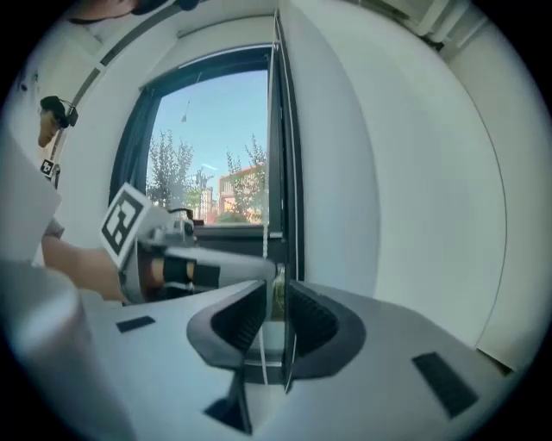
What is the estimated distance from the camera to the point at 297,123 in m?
0.295

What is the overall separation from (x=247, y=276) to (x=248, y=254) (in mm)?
239

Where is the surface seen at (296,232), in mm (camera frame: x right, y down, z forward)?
(44, 32, 290)

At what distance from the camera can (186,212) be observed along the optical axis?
16.79 inches

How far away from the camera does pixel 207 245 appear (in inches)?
13.43

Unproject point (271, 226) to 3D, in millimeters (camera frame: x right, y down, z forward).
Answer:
(-14, 21, 326)

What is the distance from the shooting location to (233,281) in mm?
104

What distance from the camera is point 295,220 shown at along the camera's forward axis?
0.290 metres

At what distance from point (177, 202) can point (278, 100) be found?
19.99 inches

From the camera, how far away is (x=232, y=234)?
1.083ft

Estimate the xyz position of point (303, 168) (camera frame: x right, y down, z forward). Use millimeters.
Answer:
(61, -117, 289)

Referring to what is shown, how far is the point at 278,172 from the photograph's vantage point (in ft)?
1.080

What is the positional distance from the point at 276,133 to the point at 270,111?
0.291 ft

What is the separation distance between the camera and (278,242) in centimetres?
33.9

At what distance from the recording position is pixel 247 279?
11.0 centimetres
